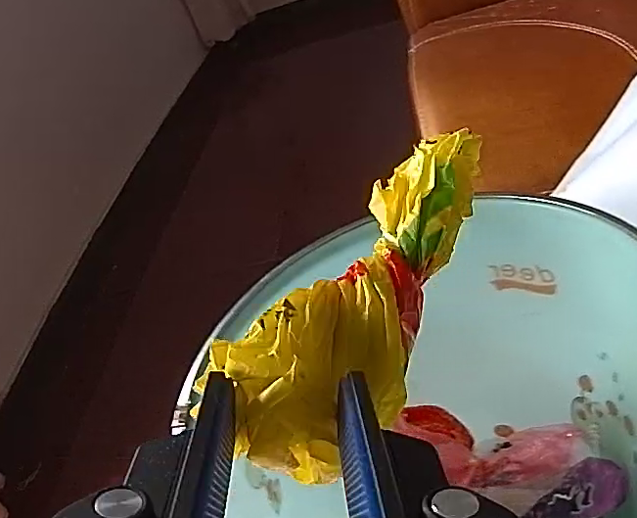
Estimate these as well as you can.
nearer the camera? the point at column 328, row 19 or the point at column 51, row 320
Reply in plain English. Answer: Measured from the camera, the closer of the point at column 328, row 19 and the point at column 51, row 320 is the point at column 51, row 320.
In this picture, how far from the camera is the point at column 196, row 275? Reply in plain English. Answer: The point at column 196, row 275 is at a depth of 1.46 m.
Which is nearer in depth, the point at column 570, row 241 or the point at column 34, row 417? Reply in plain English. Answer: Of the point at column 570, row 241 and the point at column 34, row 417, the one in front from the camera's view is the point at column 570, row 241.
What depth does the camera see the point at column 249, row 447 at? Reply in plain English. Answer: The scene depth at the point at column 249, row 447 is 0.12 m.
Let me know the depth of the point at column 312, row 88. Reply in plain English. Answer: The camera sees the point at column 312, row 88 at a depth of 2.08 m.
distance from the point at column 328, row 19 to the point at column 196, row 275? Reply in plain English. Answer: The real-world distance between the point at column 328, row 19 and the point at column 196, row 275 is approximately 1.59 m.
